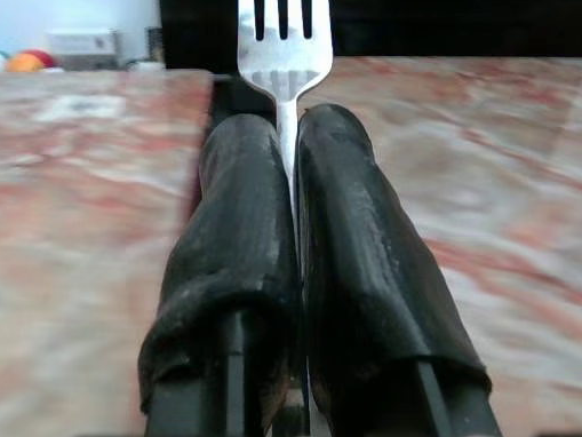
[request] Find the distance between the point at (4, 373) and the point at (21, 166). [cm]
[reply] 27.2 centimetres
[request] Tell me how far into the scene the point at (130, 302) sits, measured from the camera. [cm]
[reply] 28.0 centimetres
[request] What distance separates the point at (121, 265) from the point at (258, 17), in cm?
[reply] 23.9 centimetres
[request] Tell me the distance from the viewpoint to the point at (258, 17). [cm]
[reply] 11.3 centimetres
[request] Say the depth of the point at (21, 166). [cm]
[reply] 43.9 centimetres
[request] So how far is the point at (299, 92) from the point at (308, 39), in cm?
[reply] 1.5 centimetres
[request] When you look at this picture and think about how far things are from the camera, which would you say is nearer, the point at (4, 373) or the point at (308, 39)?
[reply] the point at (308, 39)
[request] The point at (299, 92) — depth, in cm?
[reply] 10.7 centimetres
